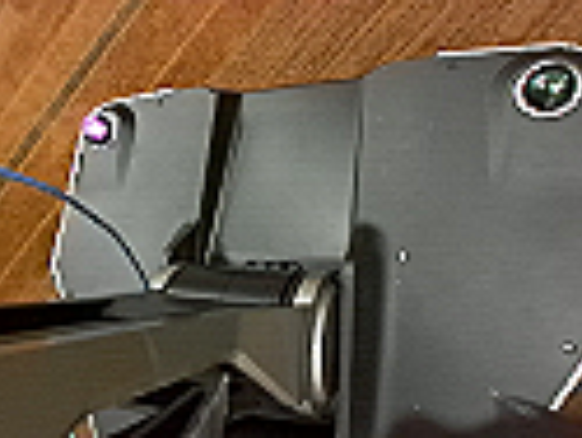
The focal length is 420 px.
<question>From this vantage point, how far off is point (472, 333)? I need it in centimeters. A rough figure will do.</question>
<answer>Approx. 38 cm.</answer>
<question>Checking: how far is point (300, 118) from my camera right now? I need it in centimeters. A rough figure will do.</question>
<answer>Approx. 51 cm.</answer>
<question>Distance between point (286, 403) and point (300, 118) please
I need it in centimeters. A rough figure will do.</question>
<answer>Approx. 33 cm.</answer>
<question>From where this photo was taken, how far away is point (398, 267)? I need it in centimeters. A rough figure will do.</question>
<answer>Approx. 40 cm.</answer>
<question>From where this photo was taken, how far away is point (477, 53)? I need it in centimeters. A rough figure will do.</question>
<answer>Approx. 41 cm.</answer>
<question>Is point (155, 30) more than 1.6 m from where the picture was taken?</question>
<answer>No.</answer>
